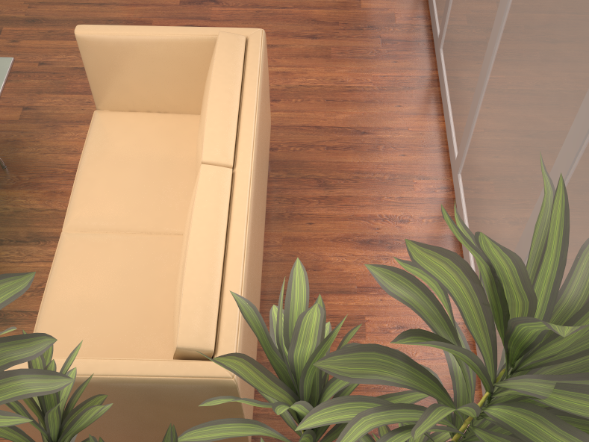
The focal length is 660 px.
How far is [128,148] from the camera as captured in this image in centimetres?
318

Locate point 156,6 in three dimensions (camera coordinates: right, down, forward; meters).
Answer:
(-0.91, -1.41, 4.61)

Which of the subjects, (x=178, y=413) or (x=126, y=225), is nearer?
(x=178, y=413)

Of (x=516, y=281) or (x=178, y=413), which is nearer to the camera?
(x=516, y=281)

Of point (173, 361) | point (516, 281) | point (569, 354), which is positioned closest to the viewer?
point (516, 281)

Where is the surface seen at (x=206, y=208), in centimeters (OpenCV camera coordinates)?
(-32, -4, 241)

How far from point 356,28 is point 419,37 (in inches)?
16.1

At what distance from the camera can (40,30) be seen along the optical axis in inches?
175

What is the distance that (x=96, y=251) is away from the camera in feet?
9.22

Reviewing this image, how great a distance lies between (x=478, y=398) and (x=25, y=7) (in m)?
3.82

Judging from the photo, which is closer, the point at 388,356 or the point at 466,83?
the point at 388,356

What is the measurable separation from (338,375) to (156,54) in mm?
2462

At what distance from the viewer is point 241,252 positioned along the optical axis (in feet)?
7.64

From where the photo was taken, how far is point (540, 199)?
2206 millimetres

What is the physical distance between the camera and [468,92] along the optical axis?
3.35m

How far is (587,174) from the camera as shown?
1.86 meters

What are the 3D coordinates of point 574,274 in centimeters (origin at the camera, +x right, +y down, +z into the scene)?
(46, 9, 108)

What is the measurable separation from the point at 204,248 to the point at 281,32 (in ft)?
8.24

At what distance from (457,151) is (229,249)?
170 centimetres

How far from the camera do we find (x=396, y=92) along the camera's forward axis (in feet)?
13.4

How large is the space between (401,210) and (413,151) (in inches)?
17.3

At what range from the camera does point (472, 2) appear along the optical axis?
11.0 ft

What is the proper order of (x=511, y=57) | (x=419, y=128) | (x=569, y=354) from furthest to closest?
(x=419, y=128) → (x=511, y=57) → (x=569, y=354)
